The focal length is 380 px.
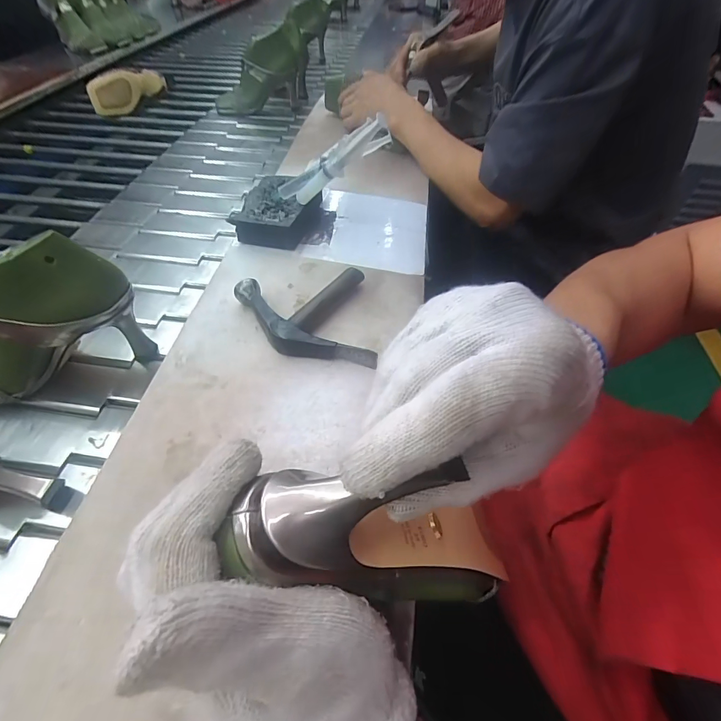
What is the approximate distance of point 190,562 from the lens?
0.146 meters

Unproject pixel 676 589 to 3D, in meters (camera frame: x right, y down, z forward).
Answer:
(0.172, 0.125, 0.207)

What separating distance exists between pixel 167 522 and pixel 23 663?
17.7 cm

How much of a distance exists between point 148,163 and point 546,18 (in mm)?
737

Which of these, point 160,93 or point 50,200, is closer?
point 50,200

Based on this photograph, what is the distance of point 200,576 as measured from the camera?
14.5 centimetres

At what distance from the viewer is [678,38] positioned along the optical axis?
444 mm

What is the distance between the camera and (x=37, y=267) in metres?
0.330

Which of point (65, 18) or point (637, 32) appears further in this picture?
point (65, 18)

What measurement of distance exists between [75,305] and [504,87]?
633 millimetres

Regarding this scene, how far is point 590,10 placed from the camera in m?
0.395

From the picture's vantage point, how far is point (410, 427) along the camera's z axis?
13.8 centimetres

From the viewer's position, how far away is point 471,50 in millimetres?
696

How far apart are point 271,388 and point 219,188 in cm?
52.4

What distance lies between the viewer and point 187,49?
1404mm

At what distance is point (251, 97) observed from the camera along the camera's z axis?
94.0 centimetres

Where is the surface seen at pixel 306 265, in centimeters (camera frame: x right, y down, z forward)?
(-6.6, -11.8, 46.9)

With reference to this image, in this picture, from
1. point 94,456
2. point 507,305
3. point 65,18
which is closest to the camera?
point 507,305

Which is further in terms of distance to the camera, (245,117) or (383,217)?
(245,117)

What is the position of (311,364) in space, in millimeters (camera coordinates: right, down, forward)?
(-48, 3, 371)

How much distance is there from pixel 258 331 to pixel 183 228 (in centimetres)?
33.6

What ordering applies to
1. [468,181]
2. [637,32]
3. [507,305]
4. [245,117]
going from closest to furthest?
1. [507,305]
2. [637,32]
3. [468,181]
4. [245,117]

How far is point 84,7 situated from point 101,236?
3.632 ft
